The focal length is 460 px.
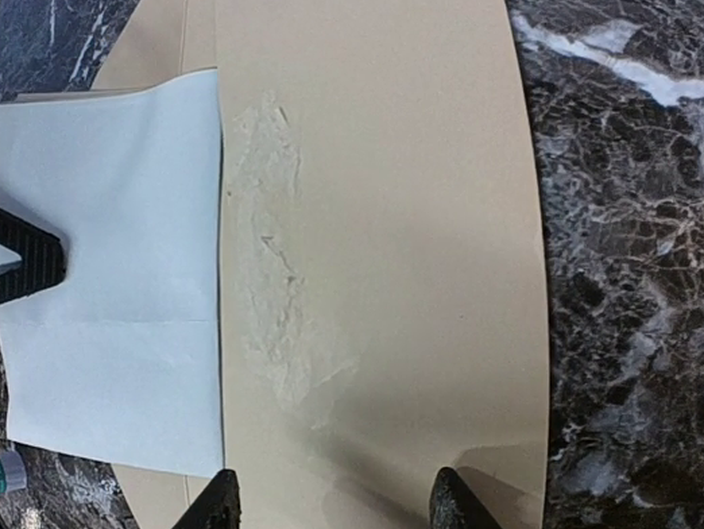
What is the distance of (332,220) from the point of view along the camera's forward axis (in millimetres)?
113

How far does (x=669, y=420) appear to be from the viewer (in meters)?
0.076

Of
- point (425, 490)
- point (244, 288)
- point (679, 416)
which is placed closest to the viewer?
point (679, 416)

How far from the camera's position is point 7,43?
0.262m

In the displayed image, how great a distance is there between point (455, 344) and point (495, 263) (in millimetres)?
19

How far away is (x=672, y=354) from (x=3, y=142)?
0.678 ft

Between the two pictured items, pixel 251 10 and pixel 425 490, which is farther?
pixel 251 10

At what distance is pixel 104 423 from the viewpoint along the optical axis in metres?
0.134

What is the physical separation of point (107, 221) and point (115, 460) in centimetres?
8.1

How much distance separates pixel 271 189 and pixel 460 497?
8.8cm

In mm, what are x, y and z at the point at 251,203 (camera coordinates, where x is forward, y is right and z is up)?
(125, -28, 17)

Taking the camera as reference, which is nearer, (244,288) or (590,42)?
(590,42)

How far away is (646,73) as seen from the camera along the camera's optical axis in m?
0.081

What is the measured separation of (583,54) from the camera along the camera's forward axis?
0.288 ft

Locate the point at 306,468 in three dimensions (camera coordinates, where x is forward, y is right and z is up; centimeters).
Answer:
(11.3, -1.1, -5.3)

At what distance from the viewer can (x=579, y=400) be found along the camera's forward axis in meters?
0.086

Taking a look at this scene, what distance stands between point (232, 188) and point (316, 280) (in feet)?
0.126

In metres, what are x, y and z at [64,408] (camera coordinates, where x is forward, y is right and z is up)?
(0.135, -0.100, -0.051)

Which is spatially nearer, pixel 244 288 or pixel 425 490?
pixel 425 490

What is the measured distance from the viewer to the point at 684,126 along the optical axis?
77 millimetres

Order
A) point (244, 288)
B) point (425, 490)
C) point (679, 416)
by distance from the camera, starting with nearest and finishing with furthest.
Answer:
point (679, 416), point (425, 490), point (244, 288)

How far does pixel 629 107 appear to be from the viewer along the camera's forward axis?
0.083 meters

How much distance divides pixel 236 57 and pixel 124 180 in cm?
5.4
